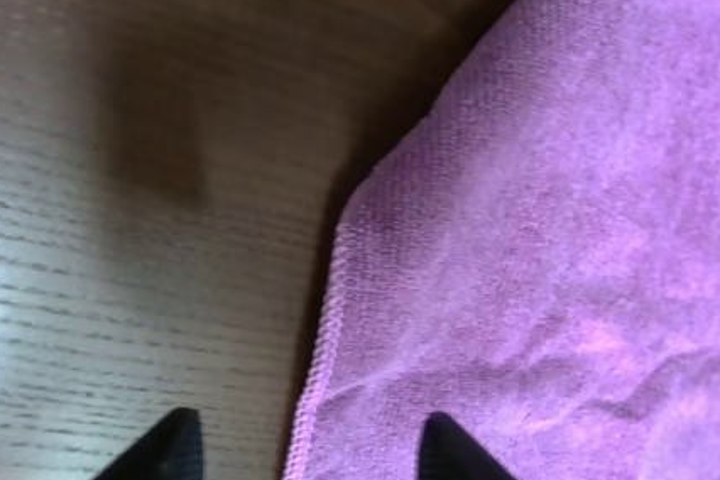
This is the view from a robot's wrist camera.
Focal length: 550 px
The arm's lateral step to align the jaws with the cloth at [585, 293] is 92 mm to the right.
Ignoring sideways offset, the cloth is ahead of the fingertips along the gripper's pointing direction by 84 mm.
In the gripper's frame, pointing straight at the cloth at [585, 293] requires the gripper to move down.
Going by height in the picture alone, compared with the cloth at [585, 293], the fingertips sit lower.
